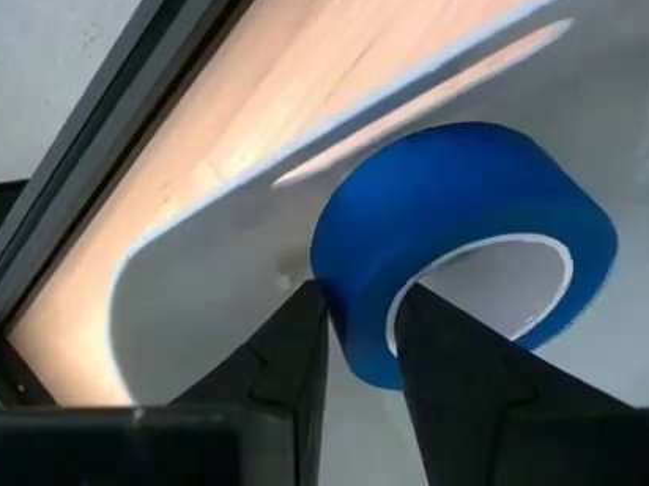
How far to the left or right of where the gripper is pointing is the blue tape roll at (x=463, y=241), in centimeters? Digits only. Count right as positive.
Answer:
+1.8
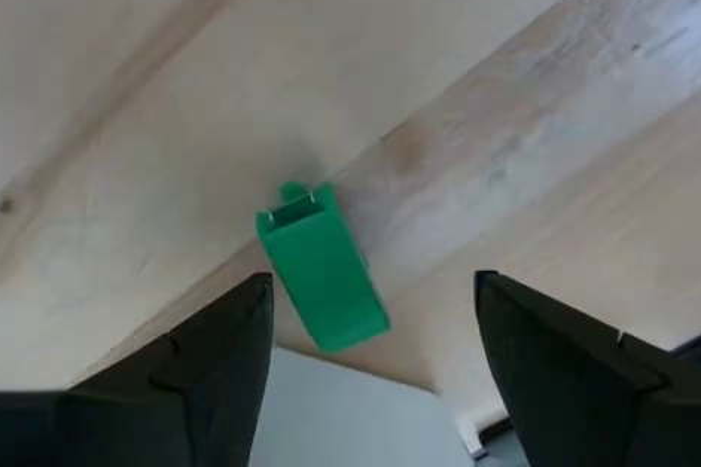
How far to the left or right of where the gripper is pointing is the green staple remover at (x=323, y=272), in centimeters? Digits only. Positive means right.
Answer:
-1.1
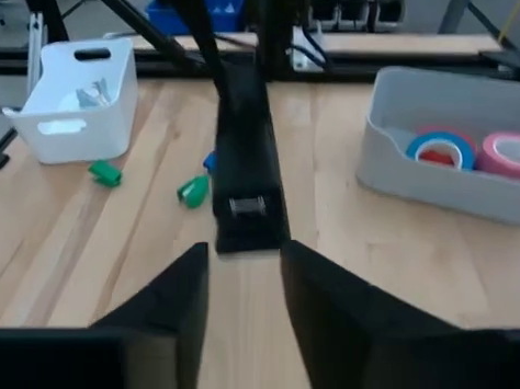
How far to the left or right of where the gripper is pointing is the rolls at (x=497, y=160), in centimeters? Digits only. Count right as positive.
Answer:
+26.8
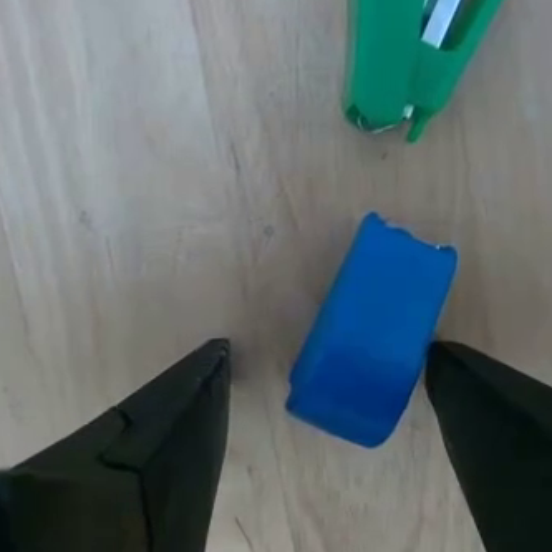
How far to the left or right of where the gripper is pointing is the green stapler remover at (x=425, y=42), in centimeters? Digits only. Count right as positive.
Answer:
+1.4
